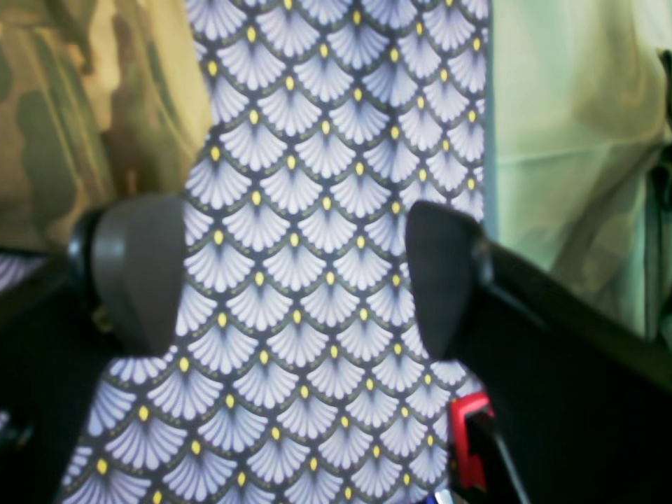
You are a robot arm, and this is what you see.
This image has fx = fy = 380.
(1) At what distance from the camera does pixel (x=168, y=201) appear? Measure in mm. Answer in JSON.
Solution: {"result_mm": 85}
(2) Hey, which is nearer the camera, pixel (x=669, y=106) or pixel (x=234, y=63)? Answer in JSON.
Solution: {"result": "pixel (x=234, y=63)"}
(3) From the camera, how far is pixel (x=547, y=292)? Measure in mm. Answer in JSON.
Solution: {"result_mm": 70}
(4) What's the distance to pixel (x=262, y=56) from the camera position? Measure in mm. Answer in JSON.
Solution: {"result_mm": 184}
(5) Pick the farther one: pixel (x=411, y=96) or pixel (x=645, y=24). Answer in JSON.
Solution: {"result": "pixel (x=645, y=24)"}
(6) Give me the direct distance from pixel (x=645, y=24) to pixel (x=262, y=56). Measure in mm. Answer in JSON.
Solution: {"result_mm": 369}
